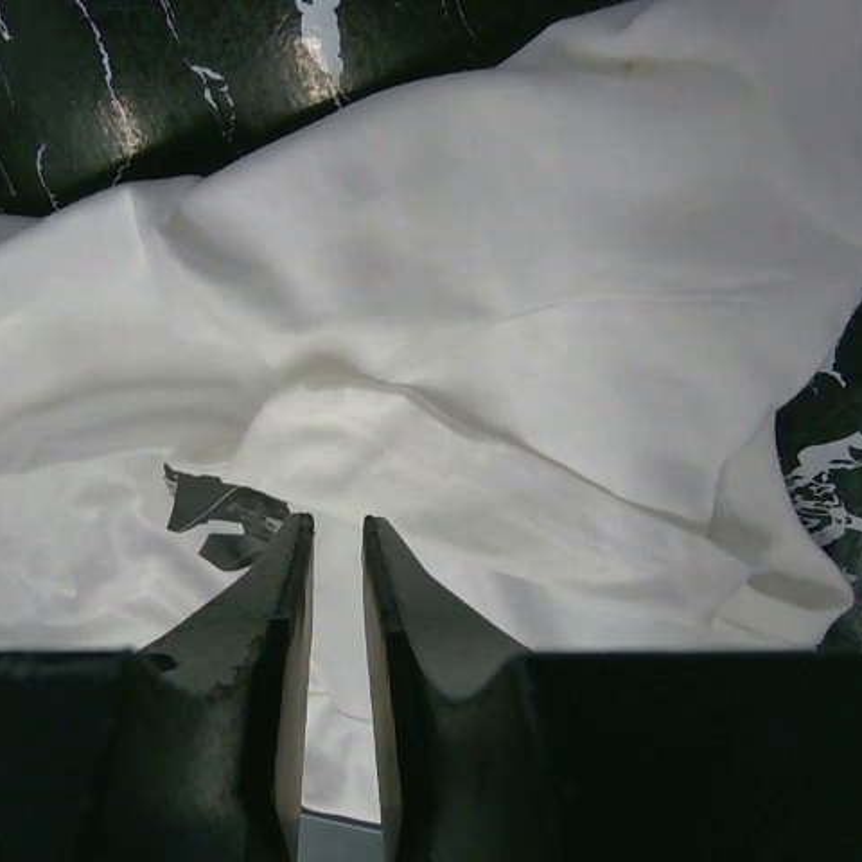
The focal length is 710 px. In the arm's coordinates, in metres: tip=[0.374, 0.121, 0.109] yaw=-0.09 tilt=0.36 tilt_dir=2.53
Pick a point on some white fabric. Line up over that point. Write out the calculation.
White fabric: pixel (507, 313)
Spot straight below the gripper: (423, 339)
Error right in the image ≈ 0.022 m
Error up in the image ≈ 0.008 m
Image right, in the arm's axes = (cos(yaw), sin(yaw)) = (cos(-0.09), sin(-0.09)) = (0.996, -0.090)
Image up, in the arm's axes = (-sin(yaw), cos(yaw)) = (0.090, 0.996)
Move = error right × image right + error up × image up = 0.022 × (0.996, -0.090) + 0.008 × (0.090, 0.996) = (0.023, 0.006) m
Target = tip + move = (0.374, 0.121) + (0.023, 0.006) = (0.397, 0.127) m
Length of the move = √(0.023² + 0.006²) = 0.024 m
Lined up before the move (within 0.02 m)? 0.024 ≥ 0.02, so no
